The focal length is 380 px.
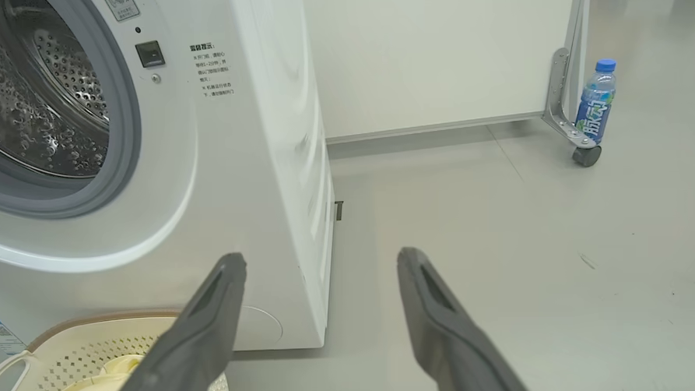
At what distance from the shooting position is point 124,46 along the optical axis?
1.199 ft

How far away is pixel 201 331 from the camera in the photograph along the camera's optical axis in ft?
0.254

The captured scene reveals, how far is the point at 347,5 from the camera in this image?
3.087 ft

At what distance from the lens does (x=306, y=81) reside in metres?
0.693

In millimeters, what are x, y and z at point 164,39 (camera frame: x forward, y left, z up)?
(356, 167, 142)

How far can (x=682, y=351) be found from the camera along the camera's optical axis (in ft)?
1.778

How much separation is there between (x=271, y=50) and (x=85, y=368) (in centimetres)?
54.8

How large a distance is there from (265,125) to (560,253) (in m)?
0.626

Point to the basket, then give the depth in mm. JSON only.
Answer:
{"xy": [60, 354], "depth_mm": 519}

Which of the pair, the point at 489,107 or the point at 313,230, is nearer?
the point at 313,230

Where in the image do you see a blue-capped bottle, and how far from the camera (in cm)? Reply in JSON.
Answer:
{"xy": [595, 100], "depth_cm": 99.5}

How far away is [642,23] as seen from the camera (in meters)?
1.964

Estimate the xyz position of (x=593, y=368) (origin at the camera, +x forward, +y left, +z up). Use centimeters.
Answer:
(53.7, -35.2, -24.6)

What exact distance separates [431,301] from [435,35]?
3.261ft

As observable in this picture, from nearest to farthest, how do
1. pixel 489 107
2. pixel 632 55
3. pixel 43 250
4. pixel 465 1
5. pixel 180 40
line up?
pixel 180 40 < pixel 43 250 < pixel 465 1 < pixel 489 107 < pixel 632 55

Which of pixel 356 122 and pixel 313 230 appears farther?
pixel 356 122

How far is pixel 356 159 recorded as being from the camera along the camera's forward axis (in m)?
1.168

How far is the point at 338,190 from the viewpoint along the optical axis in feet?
3.386

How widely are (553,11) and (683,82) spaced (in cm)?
71.3
